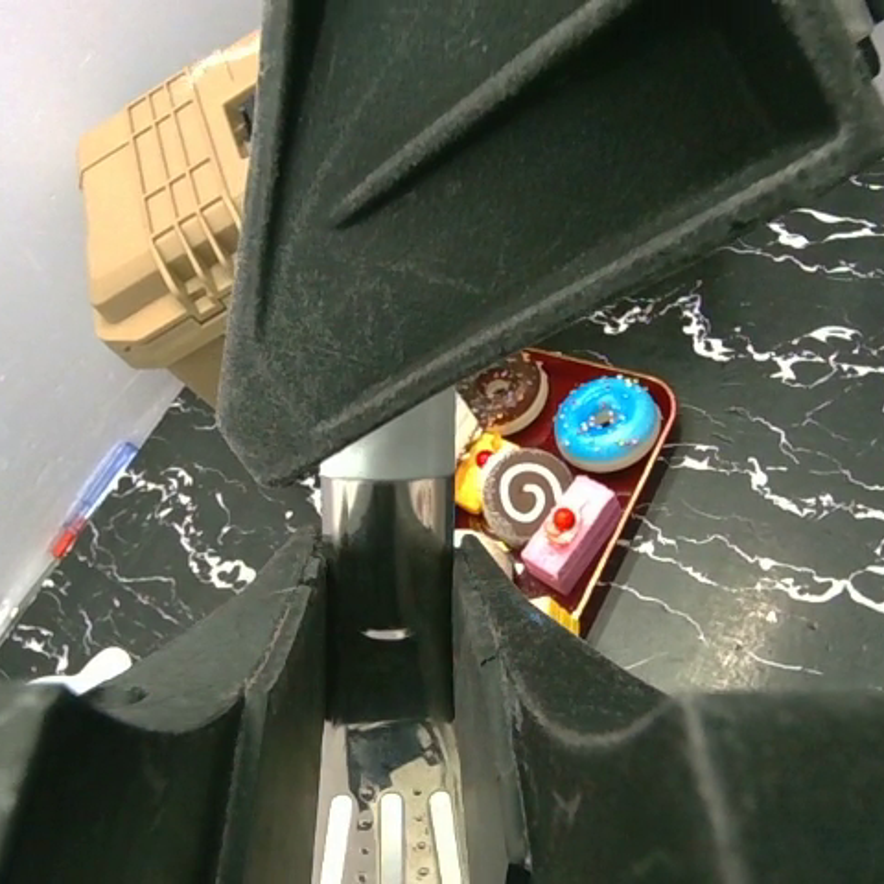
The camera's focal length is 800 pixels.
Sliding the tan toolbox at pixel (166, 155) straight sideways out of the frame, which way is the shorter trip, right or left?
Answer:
Left.
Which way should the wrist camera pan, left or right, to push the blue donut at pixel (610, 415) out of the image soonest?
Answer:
Left.
